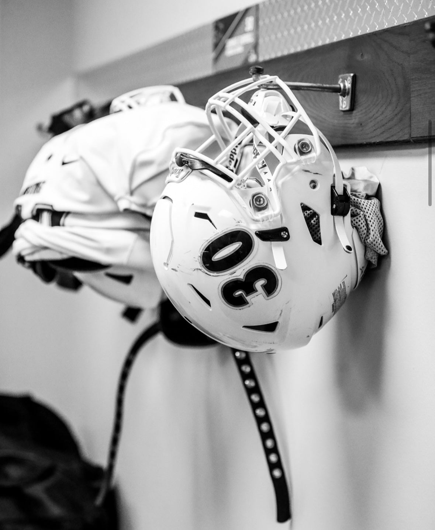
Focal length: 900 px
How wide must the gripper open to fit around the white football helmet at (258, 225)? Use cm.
23.2 cm
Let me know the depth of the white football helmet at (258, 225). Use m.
0.996 m
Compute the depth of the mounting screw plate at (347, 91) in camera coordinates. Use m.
1.122 m
